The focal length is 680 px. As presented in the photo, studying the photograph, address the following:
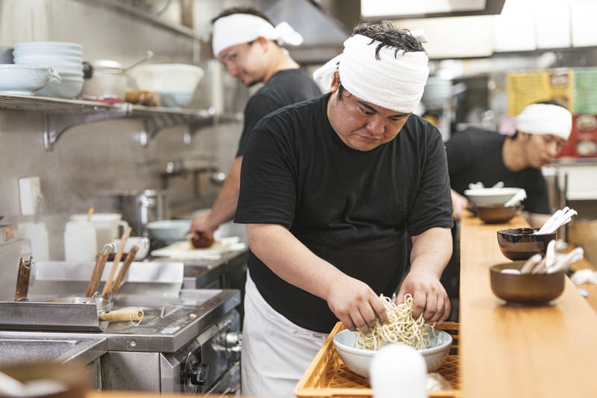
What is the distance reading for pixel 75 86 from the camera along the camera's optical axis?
2.50m

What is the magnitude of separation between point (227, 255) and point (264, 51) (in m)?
1.03

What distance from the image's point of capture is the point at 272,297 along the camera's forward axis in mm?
2217

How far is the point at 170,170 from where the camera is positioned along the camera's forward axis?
423 cm

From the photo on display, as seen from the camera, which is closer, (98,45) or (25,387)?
(25,387)

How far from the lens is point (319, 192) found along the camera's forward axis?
6.60 feet

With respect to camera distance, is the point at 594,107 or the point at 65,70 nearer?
the point at 65,70

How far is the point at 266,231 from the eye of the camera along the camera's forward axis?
1862mm

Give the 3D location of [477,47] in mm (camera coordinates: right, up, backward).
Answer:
(1281, 1081, -4832)

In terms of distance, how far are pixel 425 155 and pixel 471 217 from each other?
108 centimetres

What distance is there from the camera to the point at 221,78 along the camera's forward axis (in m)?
5.17

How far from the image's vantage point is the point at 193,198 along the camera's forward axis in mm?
4801

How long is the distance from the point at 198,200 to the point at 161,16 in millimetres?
1338

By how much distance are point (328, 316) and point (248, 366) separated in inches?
16.0

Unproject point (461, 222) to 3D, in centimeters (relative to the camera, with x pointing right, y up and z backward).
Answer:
(71, -10, -293)

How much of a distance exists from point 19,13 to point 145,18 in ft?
4.11

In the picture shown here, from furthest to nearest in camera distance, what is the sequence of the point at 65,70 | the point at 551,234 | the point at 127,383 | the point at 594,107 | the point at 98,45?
the point at 594,107 > the point at 98,45 > the point at 65,70 > the point at 127,383 > the point at 551,234

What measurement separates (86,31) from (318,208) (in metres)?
1.83

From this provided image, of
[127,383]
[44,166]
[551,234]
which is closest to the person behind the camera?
[551,234]

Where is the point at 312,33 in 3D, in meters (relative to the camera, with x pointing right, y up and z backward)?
(0.10, 1.19, -4.90)

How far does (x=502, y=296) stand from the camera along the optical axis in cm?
138

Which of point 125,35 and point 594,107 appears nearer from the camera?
point 125,35

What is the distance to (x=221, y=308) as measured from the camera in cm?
247
